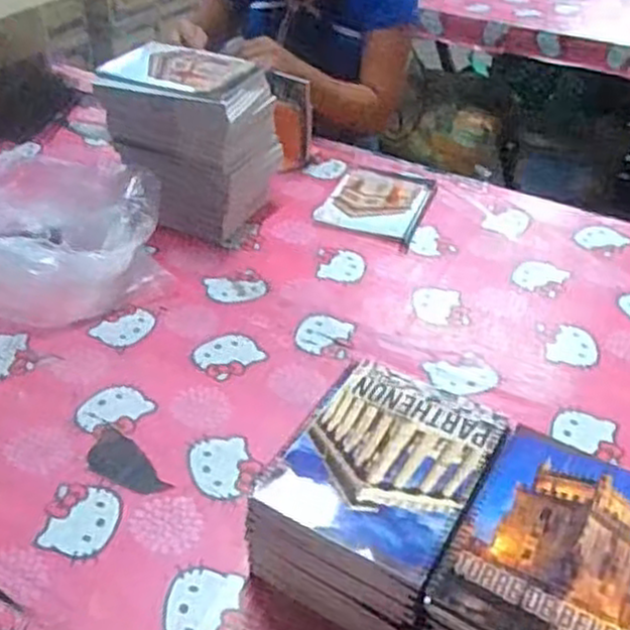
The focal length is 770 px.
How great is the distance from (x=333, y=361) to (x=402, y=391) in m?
0.221

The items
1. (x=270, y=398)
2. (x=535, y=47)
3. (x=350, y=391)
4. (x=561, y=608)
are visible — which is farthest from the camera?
(x=535, y=47)

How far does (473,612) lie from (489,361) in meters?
0.440

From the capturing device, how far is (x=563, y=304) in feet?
3.489

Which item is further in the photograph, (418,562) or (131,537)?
(131,537)

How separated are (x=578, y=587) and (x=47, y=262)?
2.349 feet

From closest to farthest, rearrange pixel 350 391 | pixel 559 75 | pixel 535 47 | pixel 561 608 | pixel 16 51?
pixel 561 608 < pixel 350 391 < pixel 16 51 < pixel 535 47 < pixel 559 75

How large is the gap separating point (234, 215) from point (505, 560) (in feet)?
2.298

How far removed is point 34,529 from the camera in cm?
73.5

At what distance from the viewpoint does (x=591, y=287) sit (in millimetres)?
1092

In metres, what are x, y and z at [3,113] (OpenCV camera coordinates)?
(-0.575, -0.372, 1.399)

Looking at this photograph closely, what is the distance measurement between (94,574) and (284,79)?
0.891m

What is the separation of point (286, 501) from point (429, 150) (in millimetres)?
2011

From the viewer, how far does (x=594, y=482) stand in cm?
65.6

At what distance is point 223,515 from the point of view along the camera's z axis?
0.757 meters

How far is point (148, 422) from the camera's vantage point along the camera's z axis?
2.806ft

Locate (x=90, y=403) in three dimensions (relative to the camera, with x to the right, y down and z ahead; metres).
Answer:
(-0.254, 0.100, 0.873)

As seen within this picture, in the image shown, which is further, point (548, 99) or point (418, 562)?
point (548, 99)

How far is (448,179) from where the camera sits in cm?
135.1

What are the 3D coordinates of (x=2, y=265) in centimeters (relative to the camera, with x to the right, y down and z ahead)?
(-40.1, -6.4, 98.2)

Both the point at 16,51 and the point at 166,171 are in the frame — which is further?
the point at 16,51

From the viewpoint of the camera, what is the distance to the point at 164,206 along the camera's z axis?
113.4 cm

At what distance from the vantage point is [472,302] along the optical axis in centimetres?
105.7
